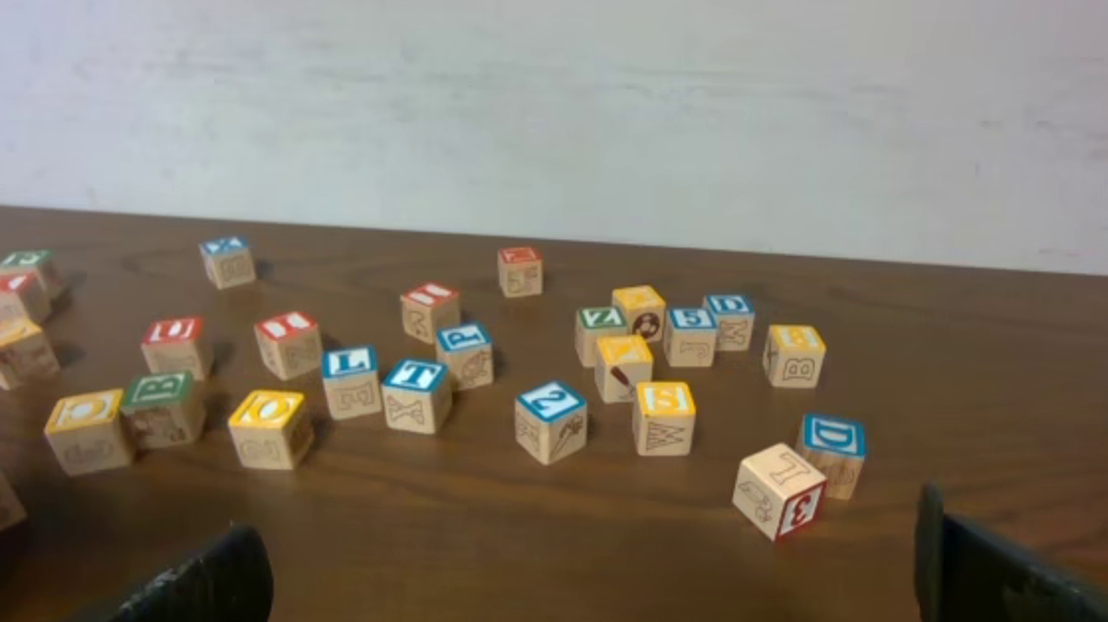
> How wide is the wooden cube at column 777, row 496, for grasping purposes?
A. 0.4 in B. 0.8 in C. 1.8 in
C
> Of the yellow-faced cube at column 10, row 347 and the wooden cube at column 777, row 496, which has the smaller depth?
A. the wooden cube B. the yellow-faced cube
A
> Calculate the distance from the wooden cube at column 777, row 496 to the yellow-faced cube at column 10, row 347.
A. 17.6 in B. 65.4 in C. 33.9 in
A
